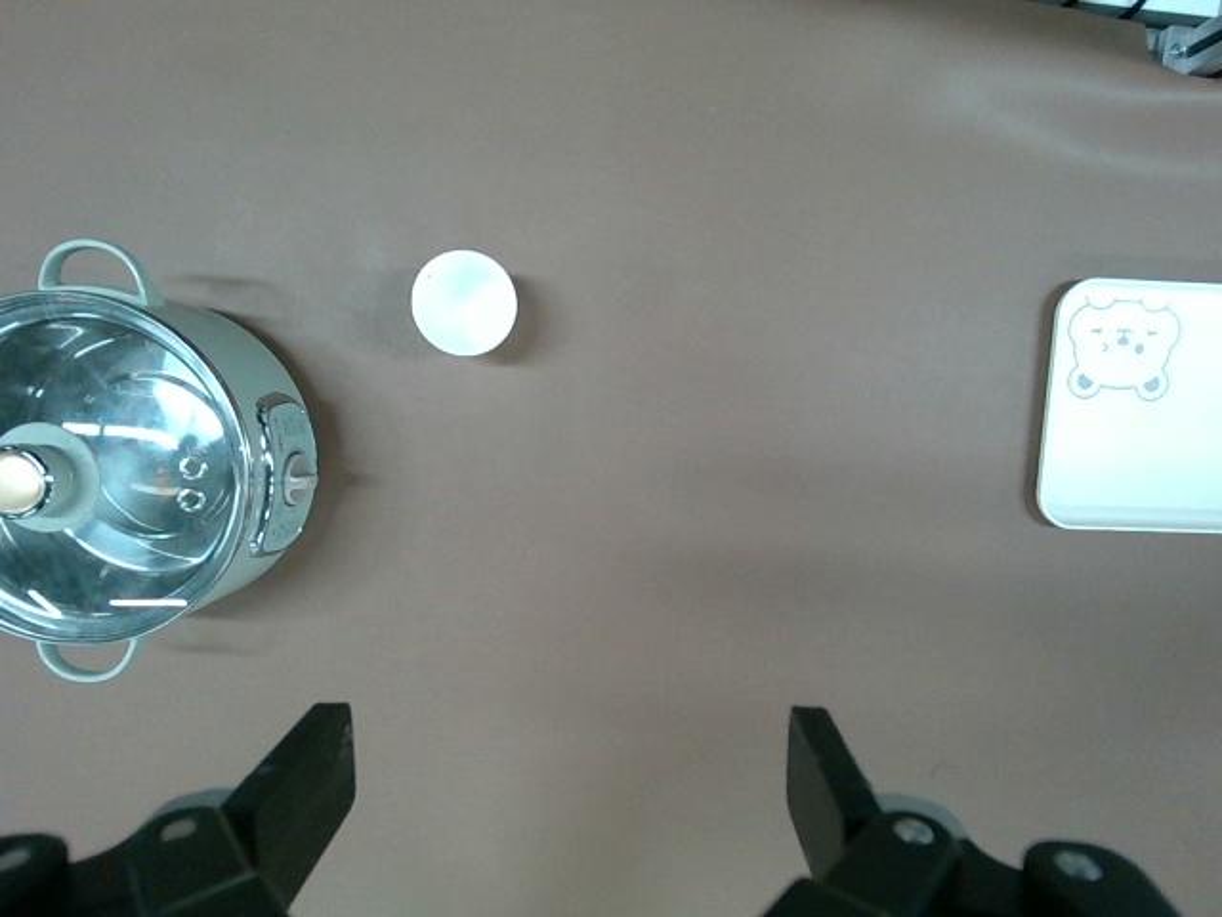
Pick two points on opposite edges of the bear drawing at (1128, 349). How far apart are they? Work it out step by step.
Real size ≈ 8.8 cm
Edge pixels: (1073, 348), (1168, 351)
Apparent size = √((1168 - 1073)² + (351 - 348)²) = 95 px
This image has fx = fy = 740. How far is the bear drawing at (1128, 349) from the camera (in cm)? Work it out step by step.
Depth = focal length · real size / apparent size = 740 · 8.8 / 95 = 68.5 cm
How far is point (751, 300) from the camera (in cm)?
63.5
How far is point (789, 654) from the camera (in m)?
0.671
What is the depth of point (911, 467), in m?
0.658
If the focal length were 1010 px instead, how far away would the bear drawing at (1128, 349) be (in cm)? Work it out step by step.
Depth = focal length · real size / apparent size = 1010 · 8.8 / 95 = 93.6 cm
